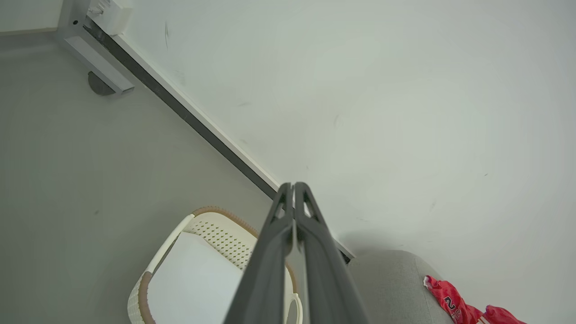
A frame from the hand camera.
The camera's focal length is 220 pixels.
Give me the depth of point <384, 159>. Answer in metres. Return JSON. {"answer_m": 0.651}
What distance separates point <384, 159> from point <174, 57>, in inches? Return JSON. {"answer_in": 26.3}
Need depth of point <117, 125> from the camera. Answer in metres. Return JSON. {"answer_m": 0.535}
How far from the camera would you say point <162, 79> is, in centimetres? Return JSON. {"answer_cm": 63.5}
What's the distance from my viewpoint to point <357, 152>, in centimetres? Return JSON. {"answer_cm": 65.7}
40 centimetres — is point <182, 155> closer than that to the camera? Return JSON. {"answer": false}
